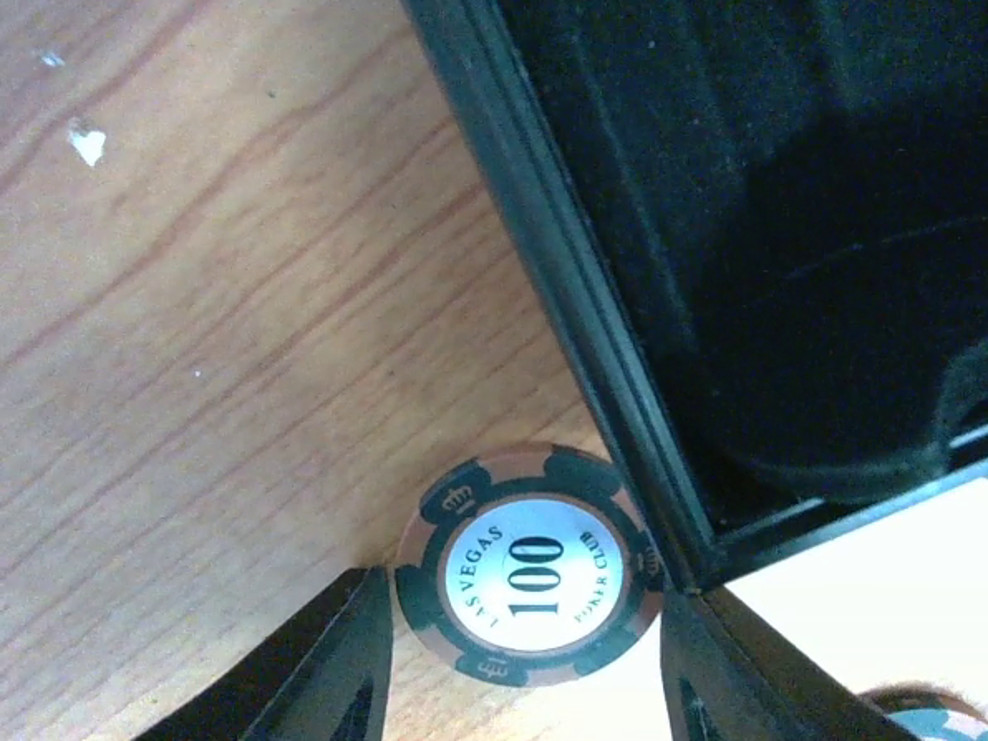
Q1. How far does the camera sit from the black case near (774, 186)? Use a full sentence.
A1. Looking through the camera, the black case near (774, 186) is about 7.3 centimetres away.

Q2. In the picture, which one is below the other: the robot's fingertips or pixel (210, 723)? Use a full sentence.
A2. In the picture, pixel (210, 723) is below the robot's fingertips.

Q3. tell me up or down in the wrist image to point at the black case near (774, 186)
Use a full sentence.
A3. As shown by the wrist cam, the gripper reaches the black case near (774, 186) in aim by moving up.

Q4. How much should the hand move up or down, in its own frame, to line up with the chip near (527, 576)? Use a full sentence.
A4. In the eye-in-hand camera, the up/down gap between the gripper's aim and the chip near (527, 576) is 0.6 centimetres up.

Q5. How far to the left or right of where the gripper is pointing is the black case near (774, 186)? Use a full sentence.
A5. The horizontal offset in the image from the tool tip to the black case near (774, 186) is 2.8 centimetres to the right.

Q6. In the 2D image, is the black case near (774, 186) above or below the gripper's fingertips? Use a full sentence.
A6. The black case near (774, 186) appears above the gripper's fingertips in the 2D image.

